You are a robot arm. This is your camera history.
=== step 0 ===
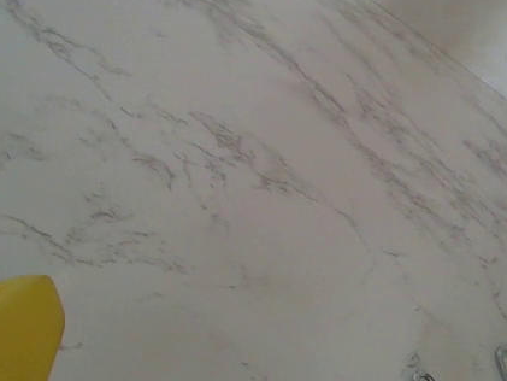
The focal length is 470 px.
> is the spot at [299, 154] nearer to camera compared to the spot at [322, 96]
yes
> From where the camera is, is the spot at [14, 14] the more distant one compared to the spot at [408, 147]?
no
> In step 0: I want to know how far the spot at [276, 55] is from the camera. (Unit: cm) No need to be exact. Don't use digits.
thirty-eight centimetres
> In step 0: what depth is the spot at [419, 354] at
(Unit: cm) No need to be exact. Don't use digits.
twenty-nine centimetres
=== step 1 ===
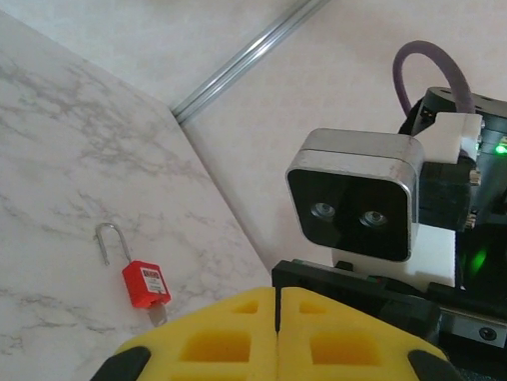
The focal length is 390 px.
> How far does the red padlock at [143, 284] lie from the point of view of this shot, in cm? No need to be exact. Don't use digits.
forty-one centimetres
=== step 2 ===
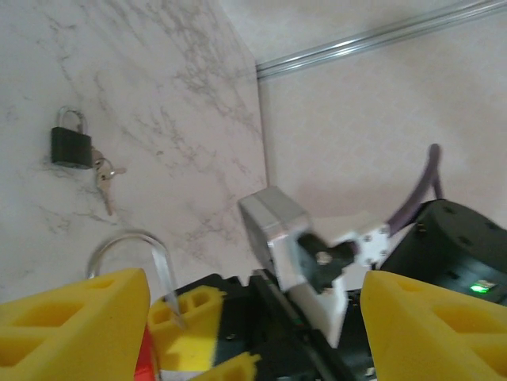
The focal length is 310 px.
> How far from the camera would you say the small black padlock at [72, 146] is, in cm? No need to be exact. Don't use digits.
twenty-four centimetres
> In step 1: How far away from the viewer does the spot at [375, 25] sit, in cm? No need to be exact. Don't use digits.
eighty-three centimetres
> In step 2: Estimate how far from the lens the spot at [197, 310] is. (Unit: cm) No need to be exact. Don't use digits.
eighteen centimetres
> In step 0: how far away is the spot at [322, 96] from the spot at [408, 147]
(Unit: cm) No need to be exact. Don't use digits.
ten centimetres
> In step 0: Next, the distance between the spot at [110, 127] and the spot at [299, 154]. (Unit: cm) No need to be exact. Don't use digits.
thirteen centimetres
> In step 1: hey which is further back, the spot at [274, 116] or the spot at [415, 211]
the spot at [274, 116]
